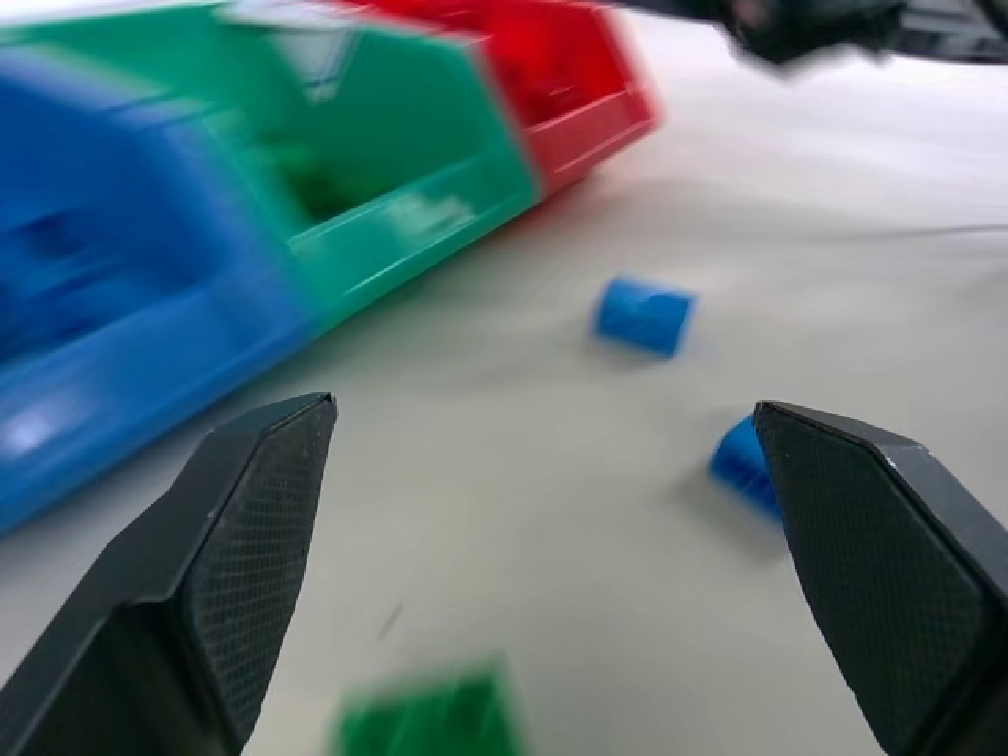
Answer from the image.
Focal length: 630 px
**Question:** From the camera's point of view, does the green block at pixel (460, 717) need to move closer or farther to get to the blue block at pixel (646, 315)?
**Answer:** farther

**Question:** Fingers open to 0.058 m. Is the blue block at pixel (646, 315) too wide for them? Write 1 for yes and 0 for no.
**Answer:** 0

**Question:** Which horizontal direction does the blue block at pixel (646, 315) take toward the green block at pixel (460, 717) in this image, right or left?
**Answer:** left

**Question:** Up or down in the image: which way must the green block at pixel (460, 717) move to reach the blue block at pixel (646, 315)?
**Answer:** up

